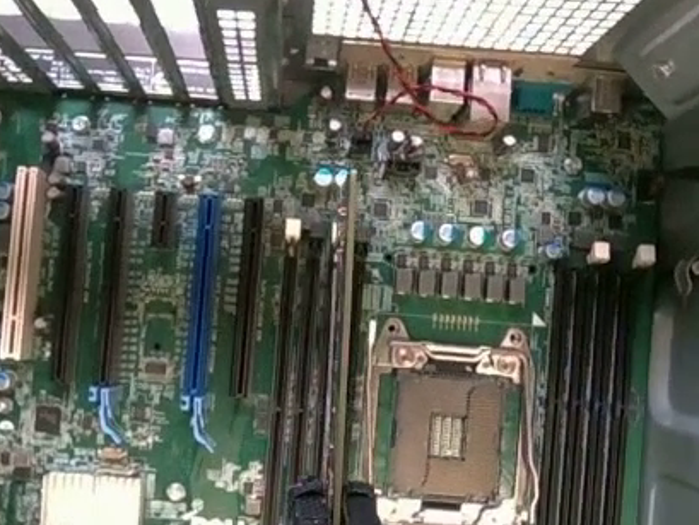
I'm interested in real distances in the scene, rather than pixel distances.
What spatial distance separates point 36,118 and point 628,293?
283 mm

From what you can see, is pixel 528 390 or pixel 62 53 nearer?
pixel 62 53

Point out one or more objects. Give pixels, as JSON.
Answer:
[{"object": "ram", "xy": [340, 329]}]

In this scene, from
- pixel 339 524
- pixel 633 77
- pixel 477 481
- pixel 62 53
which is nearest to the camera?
pixel 339 524

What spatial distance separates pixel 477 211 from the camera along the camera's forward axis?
1.052 feet

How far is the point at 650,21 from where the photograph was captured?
0.254m

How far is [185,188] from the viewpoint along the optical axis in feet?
1.009

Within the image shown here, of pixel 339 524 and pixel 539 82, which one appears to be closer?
pixel 339 524

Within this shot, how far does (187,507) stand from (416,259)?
0.505ft

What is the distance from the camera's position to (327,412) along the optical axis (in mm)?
298

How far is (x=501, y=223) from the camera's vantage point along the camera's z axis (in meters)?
0.321

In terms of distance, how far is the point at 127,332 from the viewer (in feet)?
0.975

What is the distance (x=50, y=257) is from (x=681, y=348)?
28.4 cm

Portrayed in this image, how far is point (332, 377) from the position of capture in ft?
0.985

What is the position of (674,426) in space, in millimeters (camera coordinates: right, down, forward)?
(140, 72, 300)

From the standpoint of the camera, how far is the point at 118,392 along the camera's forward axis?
0.953 feet

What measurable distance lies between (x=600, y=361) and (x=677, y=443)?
4.6 centimetres

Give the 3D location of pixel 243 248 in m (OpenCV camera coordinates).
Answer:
(-0.048, -0.006, 0.302)
